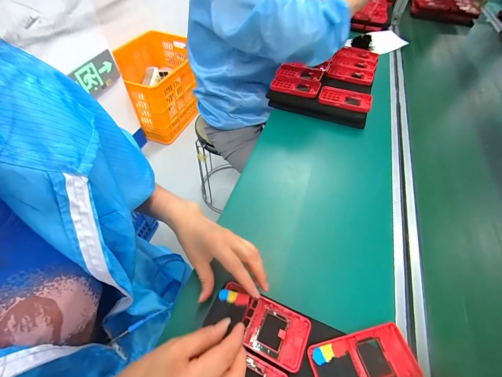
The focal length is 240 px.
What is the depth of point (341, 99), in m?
0.60
